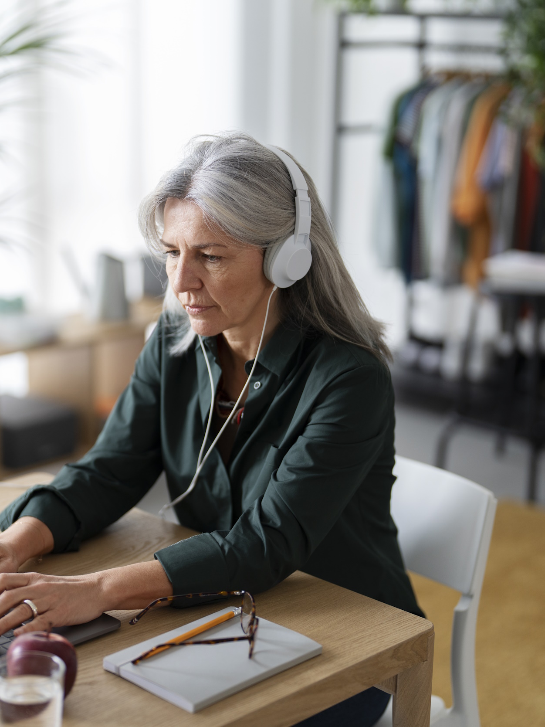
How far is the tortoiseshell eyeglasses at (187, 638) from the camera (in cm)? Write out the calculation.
Edge pixels: (130, 623), (257, 617)
Actual span across the view ≈ 14.9 cm
Apparent span = √((257 - 130)² + (623 - 617)²) = 127 px
Focal length ≈ 970 px
Depth = focal length × actual span / apparent span = 970 × 14.9 / 127 = 113.8 cm
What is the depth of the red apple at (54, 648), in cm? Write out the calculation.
Edge pixels: (15, 638), (75, 679)
Actual span across the view ≈ 7.4 cm
Apparent span = √((75 - 15)² + (679 - 638)²) = 73 px
Depth = focal length × actual span / apparent span = 970 × 7.4 / 73 = 98.3 cm
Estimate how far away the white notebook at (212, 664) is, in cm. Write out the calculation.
Edge pixels: (103, 666), (320, 645)
Actual span across the view ≈ 23.1 cm
Apparent span = √((320 - 103)² + (666 - 645)²) = 218 px
Depth = focal length × actual span / apparent span = 970 × 23.1 / 218 = 102.8 cm
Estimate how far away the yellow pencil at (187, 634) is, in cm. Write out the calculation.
Edge pixels: (132, 662), (238, 611)
Actual span across the view ≈ 13.3 cm
Apparent span = √((238 - 132)² + (662 - 611)²) = 118 px
Depth = focal length × actual span / apparent span = 970 × 13.3 / 118 = 109.3 cm
